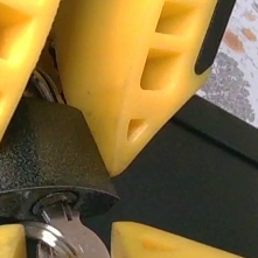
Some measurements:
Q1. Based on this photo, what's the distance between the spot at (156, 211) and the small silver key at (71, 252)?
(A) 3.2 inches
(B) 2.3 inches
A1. (B) 2.3 inches

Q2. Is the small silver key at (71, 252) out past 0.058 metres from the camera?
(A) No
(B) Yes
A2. (B) Yes

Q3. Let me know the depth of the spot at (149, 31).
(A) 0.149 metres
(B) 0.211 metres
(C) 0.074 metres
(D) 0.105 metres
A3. (D) 0.105 metres

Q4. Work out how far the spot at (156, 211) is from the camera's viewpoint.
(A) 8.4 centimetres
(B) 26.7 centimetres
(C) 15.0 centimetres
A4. (C) 15.0 centimetres

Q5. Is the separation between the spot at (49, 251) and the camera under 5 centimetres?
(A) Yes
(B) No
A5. (B) No

